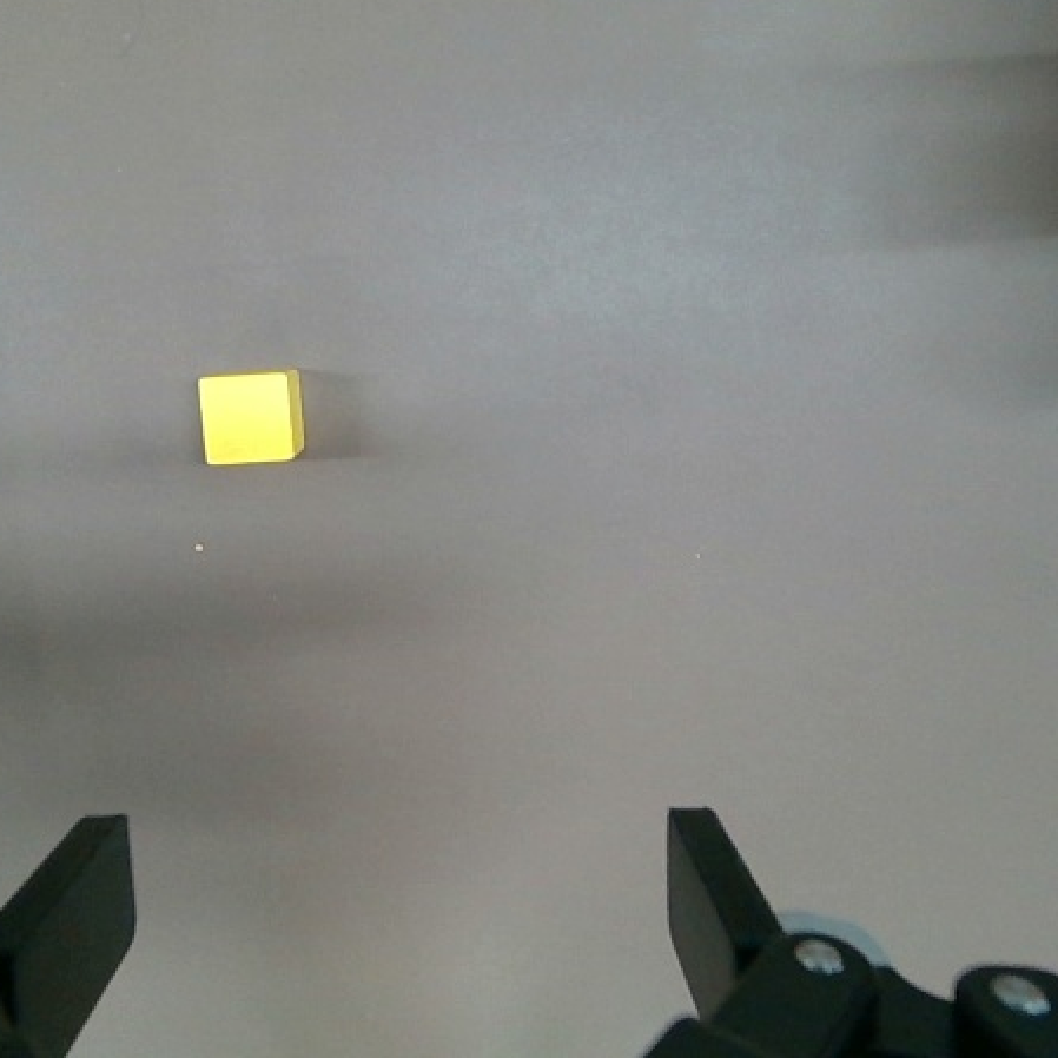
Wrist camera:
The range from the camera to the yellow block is 50.1 cm.
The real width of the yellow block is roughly 5.3 cm.
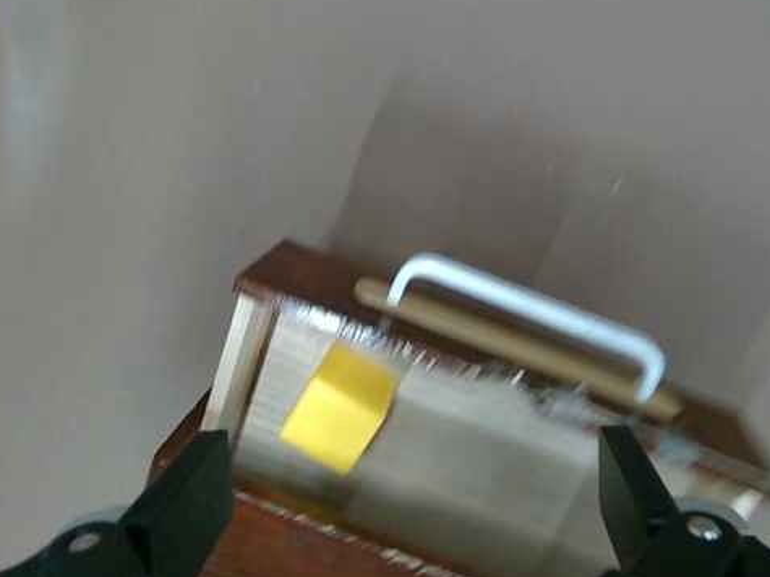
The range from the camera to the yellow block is 37.7 cm.
